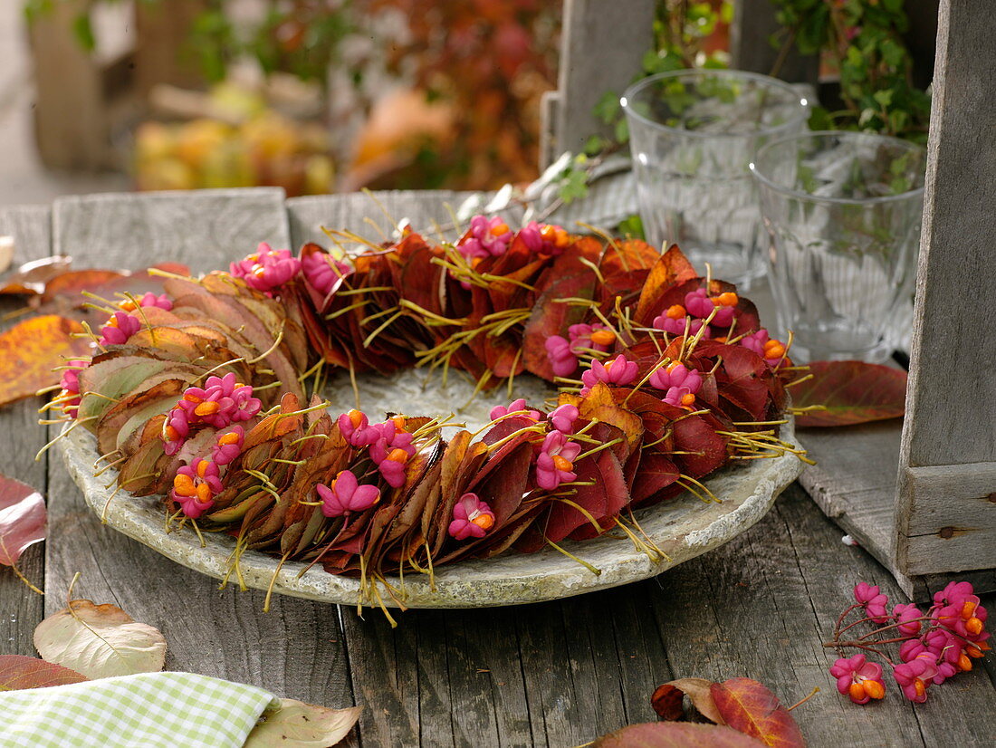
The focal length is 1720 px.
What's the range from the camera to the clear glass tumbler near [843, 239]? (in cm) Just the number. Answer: 89.4
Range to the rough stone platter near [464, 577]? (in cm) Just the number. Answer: 70.5
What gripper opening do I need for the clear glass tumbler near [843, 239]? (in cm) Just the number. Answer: 7.9
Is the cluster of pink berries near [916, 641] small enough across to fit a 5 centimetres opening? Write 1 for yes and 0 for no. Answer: 0
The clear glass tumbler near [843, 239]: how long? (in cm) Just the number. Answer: 12.1
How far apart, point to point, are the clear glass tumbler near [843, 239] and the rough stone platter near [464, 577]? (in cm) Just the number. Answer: 31.1
